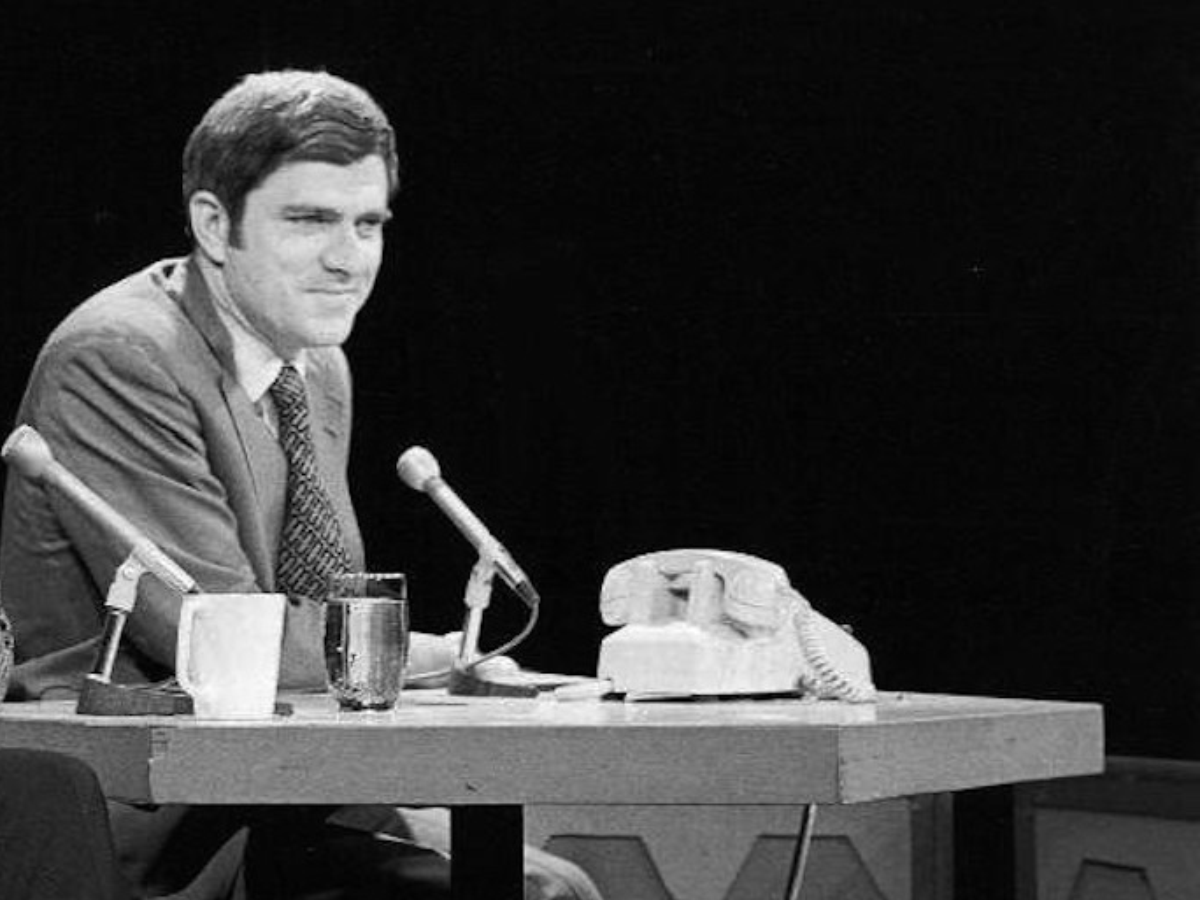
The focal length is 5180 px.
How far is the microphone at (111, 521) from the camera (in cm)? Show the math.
Edges: (10, 433), (185, 595)
Real size parallel to the image plane ≈ 22.0 cm
Apparent size = sqrt((185 - 10)^2 + (595 - 433)^2) = 238 px
Distance from the camera = focal length * real size / apparent size = 5180 * 22.0 / 238 = 478.8 cm
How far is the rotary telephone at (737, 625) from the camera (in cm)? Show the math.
Edges: (597, 657), (869, 658)
Real size parallel to the image plane ≈ 25.8 cm
Apparent size = sqrt((869 - 597)^2 + (658 - 657)^2) = 272 px
Distance from the camera = focal length * real size / apparent size = 5180 * 25.8 / 272 = 491.3 cm
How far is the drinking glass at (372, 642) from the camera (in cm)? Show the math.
Edges: (367, 572), (367, 711)
Real size parallel to the image plane ≈ 12.3 cm
Apparent size = 711 - 572 = 139 px
Distance from the camera = focal length * real size / apparent size = 5180 * 12.3 / 139 = 458.4 cm
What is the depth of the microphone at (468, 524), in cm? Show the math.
Edges: (399, 456), (539, 597)
Real size parallel to the image plane ≈ 20.1 cm
Apparent size = sqrt((539 - 399)^2 + (597 - 456)^2) = 199 px
Distance from the camera = focal length * real size / apparent size = 5180 * 20.1 / 199 = 523.2 cm
